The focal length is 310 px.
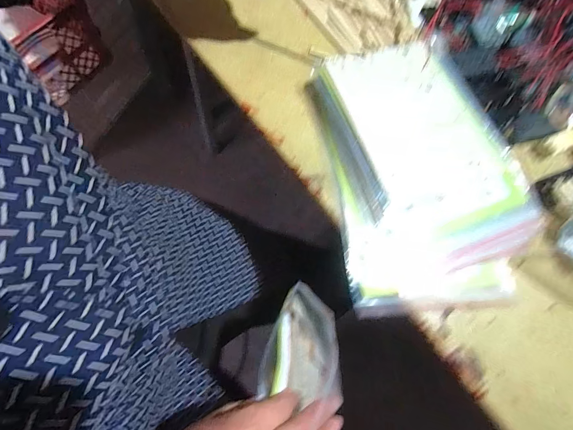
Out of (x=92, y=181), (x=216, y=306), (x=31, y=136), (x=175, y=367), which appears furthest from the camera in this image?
(x=216, y=306)

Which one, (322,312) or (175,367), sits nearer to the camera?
(322,312)

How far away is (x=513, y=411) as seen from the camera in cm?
26.4

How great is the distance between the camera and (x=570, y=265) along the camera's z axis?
12.41 inches

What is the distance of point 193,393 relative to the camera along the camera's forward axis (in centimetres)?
37.1

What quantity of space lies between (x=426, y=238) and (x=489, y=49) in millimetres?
255

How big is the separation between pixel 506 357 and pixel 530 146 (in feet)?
0.77

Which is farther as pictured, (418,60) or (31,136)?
(418,60)

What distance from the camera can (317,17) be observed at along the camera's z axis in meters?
0.41

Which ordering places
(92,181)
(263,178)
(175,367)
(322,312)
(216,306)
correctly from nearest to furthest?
(92,181), (322,312), (175,367), (216,306), (263,178)

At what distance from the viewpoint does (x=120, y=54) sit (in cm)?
106.4

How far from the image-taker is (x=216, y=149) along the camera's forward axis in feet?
3.84

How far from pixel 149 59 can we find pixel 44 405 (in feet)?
3.89

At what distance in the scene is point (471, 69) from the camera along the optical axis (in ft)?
1.20

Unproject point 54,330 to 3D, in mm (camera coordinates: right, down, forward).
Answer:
(-116, 58, 156)

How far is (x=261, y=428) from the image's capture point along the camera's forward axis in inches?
9.31

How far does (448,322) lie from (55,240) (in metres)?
0.30

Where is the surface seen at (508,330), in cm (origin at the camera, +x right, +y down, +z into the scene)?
(20.6, 10.7, 28.9)

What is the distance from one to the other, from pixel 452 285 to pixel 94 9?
4.025ft

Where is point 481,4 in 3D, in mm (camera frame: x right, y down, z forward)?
(241, -261, 386)

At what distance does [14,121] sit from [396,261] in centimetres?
28.8

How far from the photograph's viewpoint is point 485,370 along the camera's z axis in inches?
10.74

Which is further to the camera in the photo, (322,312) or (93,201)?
(322,312)
